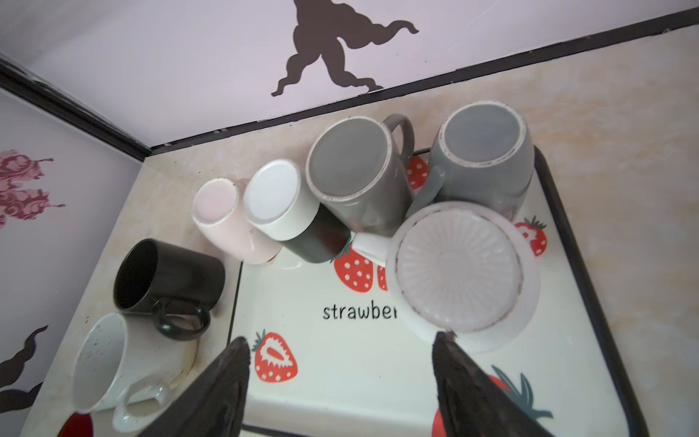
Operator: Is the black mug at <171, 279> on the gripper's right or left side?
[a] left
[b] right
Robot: [a] left
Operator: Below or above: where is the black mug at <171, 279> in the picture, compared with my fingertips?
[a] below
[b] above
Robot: [b] above
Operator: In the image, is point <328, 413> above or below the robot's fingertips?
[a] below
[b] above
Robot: [a] below
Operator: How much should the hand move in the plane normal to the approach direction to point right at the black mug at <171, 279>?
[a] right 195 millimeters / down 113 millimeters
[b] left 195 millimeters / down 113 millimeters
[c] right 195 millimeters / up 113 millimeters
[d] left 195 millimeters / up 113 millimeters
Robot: [b] left 195 millimeters / down 113 millimeters
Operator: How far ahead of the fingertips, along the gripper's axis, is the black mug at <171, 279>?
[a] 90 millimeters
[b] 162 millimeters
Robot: [b] 162 millimeters
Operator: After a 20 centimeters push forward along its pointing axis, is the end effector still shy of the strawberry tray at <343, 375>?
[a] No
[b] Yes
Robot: [a] No
